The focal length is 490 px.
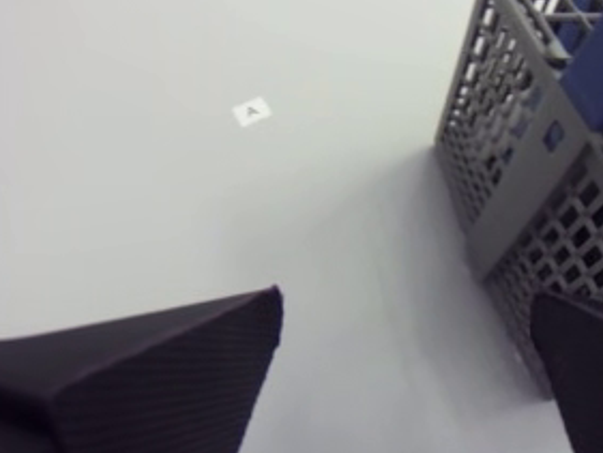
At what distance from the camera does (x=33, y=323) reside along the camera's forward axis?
212 mm

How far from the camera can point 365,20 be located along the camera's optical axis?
0.948 ft

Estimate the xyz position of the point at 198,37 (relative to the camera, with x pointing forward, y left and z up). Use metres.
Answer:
(0.287, 0.069, 0.116)

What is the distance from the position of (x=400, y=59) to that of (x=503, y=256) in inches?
5.85

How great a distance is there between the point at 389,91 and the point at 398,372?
6.03 inches

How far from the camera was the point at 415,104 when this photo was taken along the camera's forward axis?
25.7cm

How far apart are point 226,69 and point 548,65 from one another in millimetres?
196

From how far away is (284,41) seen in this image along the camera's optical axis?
0.925 feet

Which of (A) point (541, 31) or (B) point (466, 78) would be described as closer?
(A) point (541, 31)

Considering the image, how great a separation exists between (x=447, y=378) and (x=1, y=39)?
14.80 inches

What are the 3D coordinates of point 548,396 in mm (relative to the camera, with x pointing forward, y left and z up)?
(184, -104, -77)

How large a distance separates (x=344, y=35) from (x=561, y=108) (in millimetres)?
190

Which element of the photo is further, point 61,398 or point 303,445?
point 303,445

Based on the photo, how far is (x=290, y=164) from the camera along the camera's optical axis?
0.798 ft

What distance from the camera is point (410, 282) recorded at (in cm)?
21.3

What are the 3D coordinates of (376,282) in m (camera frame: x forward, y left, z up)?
(0.214, -0.033, -0.025)

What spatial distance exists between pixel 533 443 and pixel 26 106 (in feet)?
1.098

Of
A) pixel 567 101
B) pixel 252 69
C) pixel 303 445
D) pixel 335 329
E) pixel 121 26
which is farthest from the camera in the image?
pixel 121 26

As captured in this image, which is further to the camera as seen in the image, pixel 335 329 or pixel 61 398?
pixel 335 329

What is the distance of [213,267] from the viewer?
222 millimetres

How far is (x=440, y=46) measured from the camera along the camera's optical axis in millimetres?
277

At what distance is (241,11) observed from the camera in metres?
0.297

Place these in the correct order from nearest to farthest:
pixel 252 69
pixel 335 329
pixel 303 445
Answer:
pixel 303 445 → pixel 335 329 → pixel 252 69
